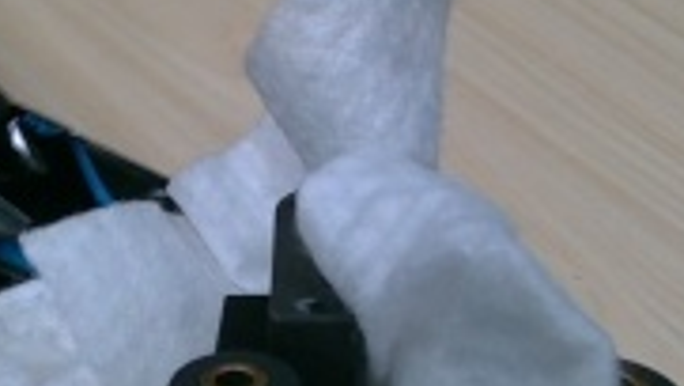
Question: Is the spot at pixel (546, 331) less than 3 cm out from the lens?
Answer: No

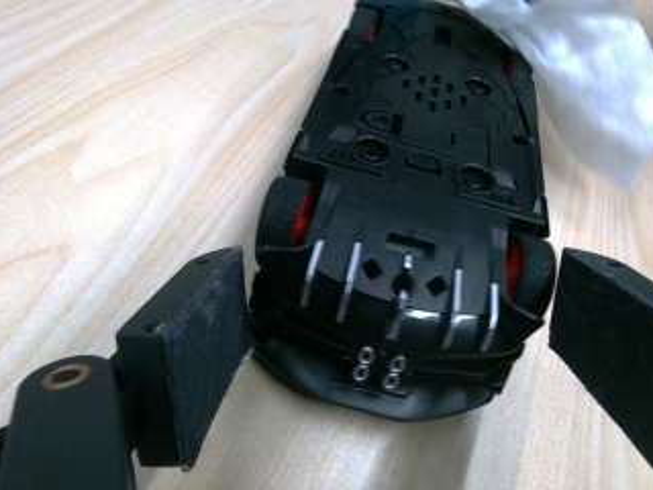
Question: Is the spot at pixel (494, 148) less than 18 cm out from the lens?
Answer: Yes

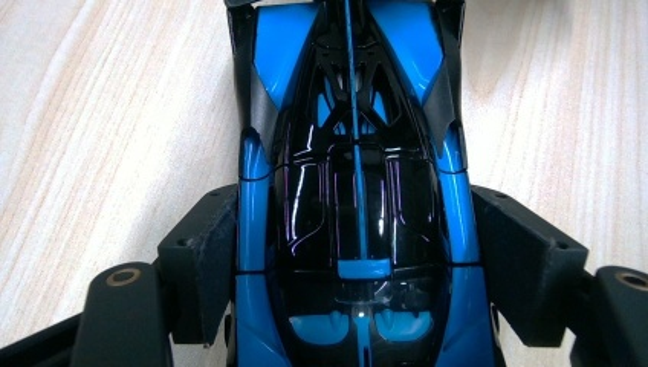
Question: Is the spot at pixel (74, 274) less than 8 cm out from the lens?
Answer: No

